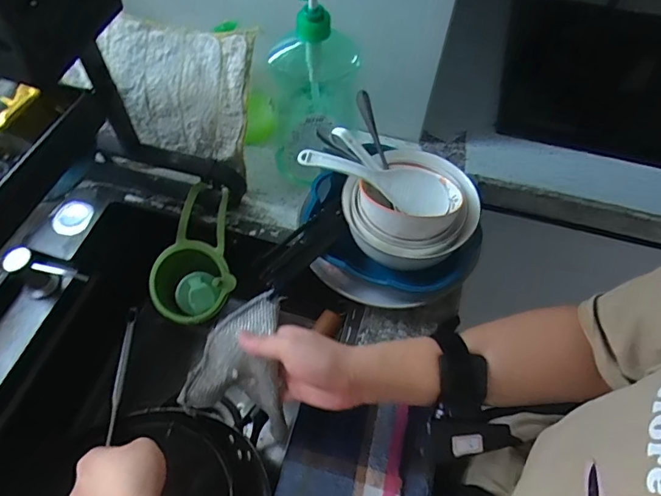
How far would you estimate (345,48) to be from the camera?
1.676 feet

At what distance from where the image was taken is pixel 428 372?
14.04 inches

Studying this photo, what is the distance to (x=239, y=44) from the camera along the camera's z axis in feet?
1.695

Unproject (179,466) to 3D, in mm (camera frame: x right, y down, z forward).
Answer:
(-203, 292, 601)

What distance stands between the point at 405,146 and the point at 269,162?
20.8 centimetres

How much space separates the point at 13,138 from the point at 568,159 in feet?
2.327

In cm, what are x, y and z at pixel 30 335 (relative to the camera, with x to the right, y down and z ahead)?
(-36.9, 10.8, 55.3)

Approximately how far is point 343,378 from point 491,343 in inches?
4.73

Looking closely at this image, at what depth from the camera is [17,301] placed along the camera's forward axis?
1.831 ft

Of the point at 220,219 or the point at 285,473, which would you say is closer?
the point at 285,473

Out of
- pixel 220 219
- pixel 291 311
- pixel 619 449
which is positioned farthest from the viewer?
pixel 291 311

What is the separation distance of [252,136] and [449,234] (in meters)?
0.354

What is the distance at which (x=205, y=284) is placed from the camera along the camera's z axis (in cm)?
62.0

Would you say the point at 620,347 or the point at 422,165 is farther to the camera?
the point at 422,165

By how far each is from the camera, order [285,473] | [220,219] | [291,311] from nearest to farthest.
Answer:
1. [285,473]
2. [220,219]
3. [291,311]

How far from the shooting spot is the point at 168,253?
613mm

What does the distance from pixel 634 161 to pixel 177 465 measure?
0.798m

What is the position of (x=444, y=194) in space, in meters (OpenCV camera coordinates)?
(0.130, -0.062, 0.514)

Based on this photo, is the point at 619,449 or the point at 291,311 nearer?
the point at 619,449

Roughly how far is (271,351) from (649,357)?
0.266 meters

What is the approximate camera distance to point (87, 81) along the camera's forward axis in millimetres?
466

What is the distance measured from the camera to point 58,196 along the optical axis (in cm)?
47.0

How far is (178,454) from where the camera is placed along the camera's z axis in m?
0.605
